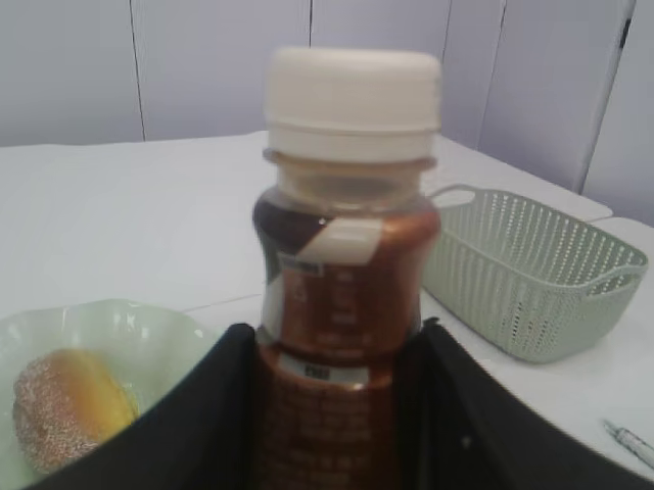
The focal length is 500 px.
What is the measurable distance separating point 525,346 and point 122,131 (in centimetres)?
75.6

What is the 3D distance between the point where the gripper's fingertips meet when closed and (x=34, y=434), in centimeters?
26.8

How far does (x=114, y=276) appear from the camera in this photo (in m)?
0.55

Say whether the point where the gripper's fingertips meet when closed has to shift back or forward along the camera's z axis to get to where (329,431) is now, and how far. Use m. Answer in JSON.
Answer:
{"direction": "back", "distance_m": 0.026}

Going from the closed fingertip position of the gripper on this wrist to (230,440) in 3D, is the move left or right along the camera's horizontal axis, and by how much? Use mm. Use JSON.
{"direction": "left", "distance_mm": 20}

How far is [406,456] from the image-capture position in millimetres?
99

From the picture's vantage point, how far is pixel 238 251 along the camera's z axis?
0.62m

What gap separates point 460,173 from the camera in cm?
94.7

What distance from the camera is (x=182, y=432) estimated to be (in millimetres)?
75

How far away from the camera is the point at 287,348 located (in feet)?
0.32

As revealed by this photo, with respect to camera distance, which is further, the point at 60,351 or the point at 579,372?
the point at 579,372

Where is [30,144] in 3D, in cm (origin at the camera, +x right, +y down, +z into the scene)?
(-50.3, -14.1, 85.9)

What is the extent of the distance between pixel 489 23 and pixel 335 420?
1065mm

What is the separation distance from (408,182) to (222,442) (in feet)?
0.18

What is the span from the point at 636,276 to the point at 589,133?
0.52 metres

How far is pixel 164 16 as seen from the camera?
820 millimetres

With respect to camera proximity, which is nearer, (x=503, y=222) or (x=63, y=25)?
(x=503, y=222)

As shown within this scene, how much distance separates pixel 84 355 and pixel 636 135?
2.751 feet

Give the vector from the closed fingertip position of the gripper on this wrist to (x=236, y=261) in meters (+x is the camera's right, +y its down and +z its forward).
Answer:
(-0.109, 0.008, 0.474)

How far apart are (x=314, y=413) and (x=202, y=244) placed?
55.6cm

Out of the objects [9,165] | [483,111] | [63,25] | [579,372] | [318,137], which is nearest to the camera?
[318,137]

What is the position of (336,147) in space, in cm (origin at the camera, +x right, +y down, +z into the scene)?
(0.2, -1.4, 8.8)

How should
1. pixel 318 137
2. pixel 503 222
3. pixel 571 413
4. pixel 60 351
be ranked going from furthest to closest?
pixel 503 222, pixel 571 413, pixel 60 351, pixel 318 137

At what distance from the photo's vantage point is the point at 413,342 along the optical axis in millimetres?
102

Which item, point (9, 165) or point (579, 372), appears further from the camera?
point (9, 165)

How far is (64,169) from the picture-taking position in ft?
2.75

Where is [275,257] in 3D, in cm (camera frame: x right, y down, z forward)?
(-1.0, 0.6, 9.5)
